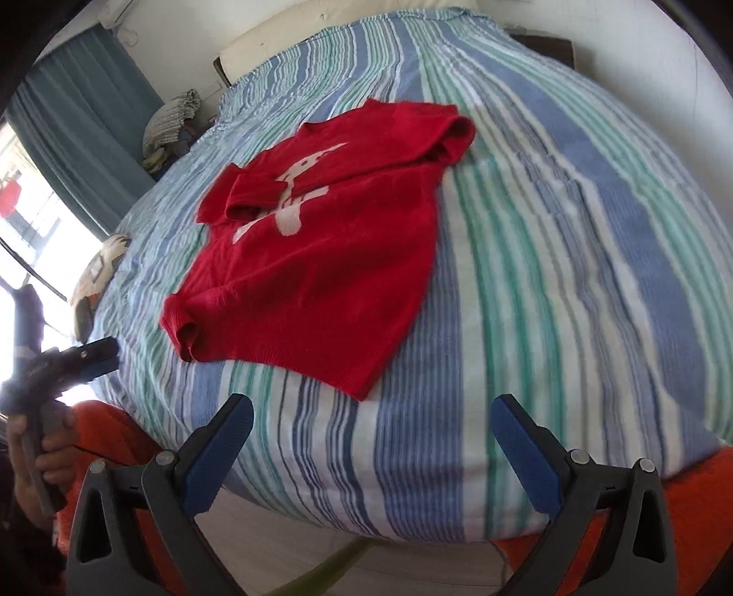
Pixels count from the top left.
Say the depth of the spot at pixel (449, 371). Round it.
Roughly 17 centimetres.

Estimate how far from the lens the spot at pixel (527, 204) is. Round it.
Roughly 20 centimetres.

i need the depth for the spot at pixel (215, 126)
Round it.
Roughly 124 centimetres.

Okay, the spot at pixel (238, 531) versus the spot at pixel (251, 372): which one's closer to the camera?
The spot at pixel (251, 372).

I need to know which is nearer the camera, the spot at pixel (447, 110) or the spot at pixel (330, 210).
The spot at pixel (330, 210).

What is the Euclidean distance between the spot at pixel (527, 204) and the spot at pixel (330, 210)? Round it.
Roughly 18 centimetres.

